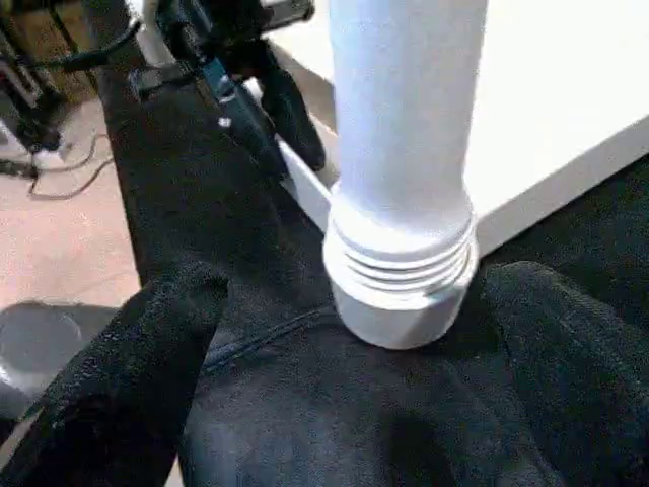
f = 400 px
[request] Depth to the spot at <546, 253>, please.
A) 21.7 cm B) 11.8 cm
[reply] A
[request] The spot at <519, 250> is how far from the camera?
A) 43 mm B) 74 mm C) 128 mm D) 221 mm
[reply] D
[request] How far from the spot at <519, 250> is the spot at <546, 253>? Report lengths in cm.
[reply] 1.3 cm
